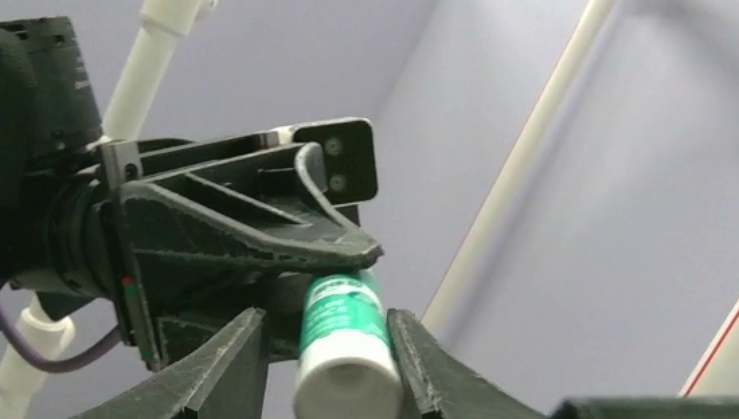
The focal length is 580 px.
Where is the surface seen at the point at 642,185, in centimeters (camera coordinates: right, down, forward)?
(28.6, -2.4, 62.2)

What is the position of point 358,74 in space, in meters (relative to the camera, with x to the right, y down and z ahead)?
(-0.018, -0.193, 0.857)

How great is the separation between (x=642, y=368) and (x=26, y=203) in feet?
1.80

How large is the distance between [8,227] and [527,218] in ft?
1.87

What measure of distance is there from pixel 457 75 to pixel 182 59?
373mm

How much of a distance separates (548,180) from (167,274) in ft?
1.92

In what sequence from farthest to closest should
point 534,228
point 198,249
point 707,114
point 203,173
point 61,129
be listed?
point 534,228
point 707,114
point 61,129
point 203,173
point 198,249

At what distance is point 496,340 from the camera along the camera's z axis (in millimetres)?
677

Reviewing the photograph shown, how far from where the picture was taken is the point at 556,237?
66.8 centimetres

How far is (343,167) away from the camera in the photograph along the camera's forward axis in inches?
11.68

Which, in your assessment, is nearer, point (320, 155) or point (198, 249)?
point (198, 249)

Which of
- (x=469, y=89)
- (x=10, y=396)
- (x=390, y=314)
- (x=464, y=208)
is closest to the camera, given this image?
(x=390, y=314)

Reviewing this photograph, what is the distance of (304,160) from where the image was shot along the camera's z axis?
0.23 m

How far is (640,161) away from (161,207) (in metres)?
0.58

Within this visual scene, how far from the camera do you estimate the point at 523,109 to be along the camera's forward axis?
0.75 metres

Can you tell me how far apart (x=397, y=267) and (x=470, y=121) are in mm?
221

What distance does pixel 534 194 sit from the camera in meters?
0.70

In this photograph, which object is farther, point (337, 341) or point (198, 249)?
point (198, 249)

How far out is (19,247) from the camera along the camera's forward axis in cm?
24.2

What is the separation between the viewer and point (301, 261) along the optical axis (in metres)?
0.16

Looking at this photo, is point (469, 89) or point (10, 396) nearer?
point (10, 396)

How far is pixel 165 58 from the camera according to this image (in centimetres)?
41.3

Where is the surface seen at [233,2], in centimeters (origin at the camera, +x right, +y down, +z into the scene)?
(-16.2, -24.5, 70.2)
